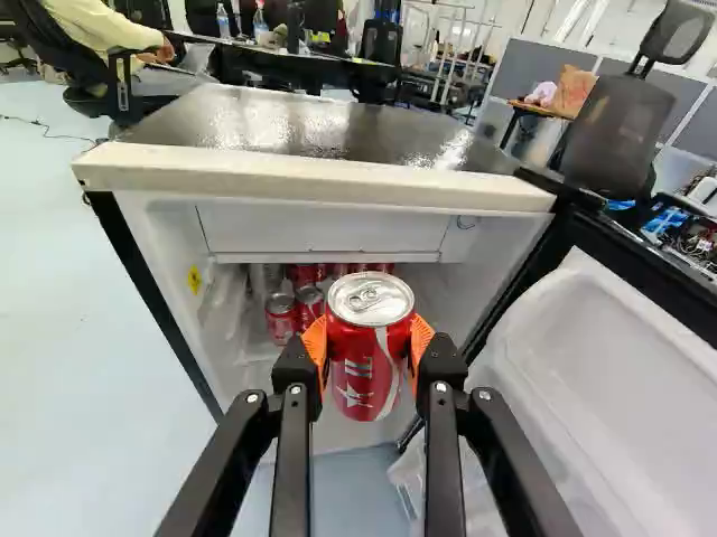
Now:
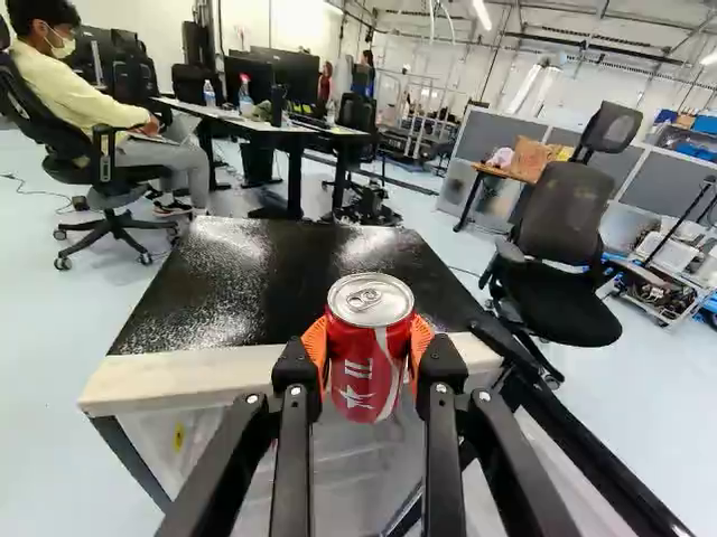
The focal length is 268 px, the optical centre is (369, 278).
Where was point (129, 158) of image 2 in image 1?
[145, 86]
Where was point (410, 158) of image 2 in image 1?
[437, 104]
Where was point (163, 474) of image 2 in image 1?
[177, 305]
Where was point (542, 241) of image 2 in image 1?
[585, 169]
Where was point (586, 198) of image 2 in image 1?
[640, 118]
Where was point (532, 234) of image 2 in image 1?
[575, 162]
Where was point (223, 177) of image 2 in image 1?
hidden
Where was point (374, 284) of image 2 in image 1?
moved
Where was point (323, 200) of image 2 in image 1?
hidden
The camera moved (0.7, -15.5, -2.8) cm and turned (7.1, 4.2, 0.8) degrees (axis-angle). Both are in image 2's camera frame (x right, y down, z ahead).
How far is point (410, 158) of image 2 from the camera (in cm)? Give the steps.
In image 1: (437, 104)
Lens distortion: small
With the camera's turn undone = (437, 104) rotated by (-7.1, -4.2, -0.8) degrees = (411, 149)
Disparity in y = 149 − 158 = -9 px, too small to triangulate
Depth by eye ≈ 573.5 cm
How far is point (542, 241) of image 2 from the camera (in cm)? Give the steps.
In image 1: (585, 169)
Lens distortion: small
With the camera's turn undone = (585, 169) rotated by (-7.1, -4.2, -0.8) degrees = (546, 208)
Disparity in y = 208 − 241 = -33 px
Pixels from centre = 208 − 278 = -70 px
Depth = (focal length × move down − pixels from centre × move ahead) / disparity = (268 × (-15.5) − (-70) × (-2.8)) / (-33) = (-4154 − 196) / (-33) = -4350 / (-33) = 131.8 cm
